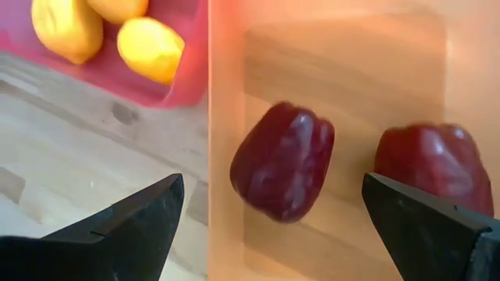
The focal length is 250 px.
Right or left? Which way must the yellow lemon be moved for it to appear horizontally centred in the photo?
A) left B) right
B)
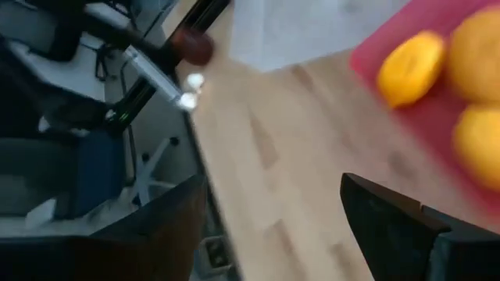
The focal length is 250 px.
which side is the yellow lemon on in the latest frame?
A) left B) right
B)
